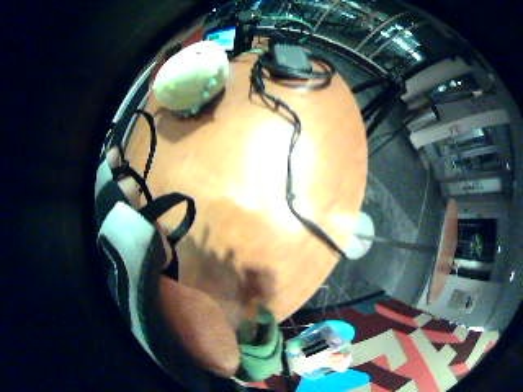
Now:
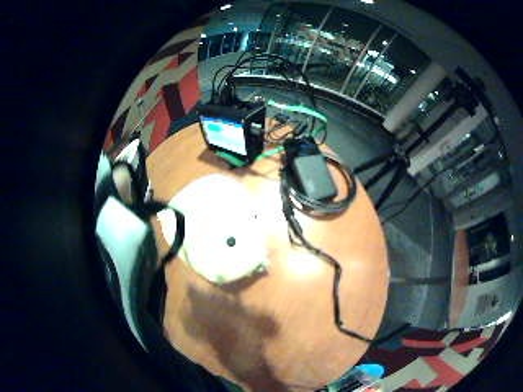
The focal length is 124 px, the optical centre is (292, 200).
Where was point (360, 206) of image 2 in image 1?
[337, 91]
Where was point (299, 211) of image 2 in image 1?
[268, 80]
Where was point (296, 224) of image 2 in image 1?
[259, 81]
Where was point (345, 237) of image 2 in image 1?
[314, 106]
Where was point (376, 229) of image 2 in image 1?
[355, 118]
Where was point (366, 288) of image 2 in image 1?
[338, 167]
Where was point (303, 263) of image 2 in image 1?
[259, 113]
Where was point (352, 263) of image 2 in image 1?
[319, 130]
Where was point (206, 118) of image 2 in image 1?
moved
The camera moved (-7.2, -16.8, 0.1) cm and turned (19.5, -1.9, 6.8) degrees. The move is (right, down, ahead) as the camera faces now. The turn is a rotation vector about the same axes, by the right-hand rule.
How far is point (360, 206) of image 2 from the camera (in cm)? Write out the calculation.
Same point in image 1: (337, 91)
Lens distortion: too large to triangulate
Depth by eye: about 25.4 cm
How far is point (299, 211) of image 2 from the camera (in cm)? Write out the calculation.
Same point in image 1: (268, 80)
Lens distortion: too large to triangulate
Depth by eye: about 22.7 cm
